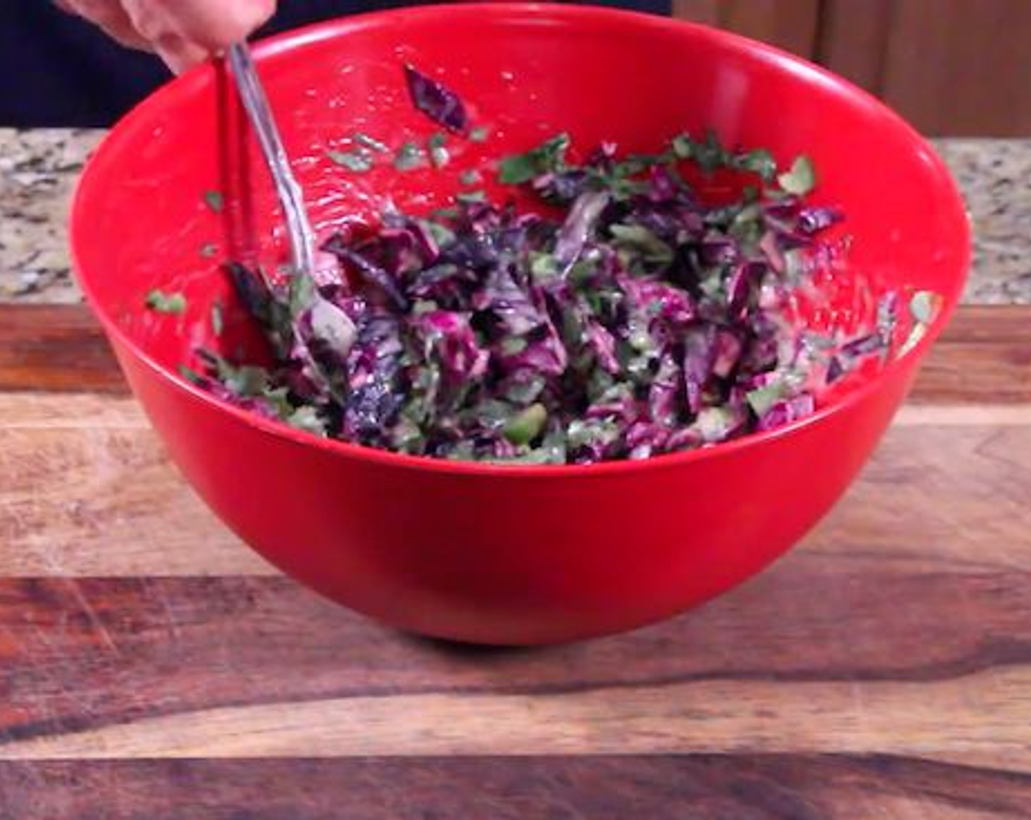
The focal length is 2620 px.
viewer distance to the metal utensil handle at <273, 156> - 0.73 m
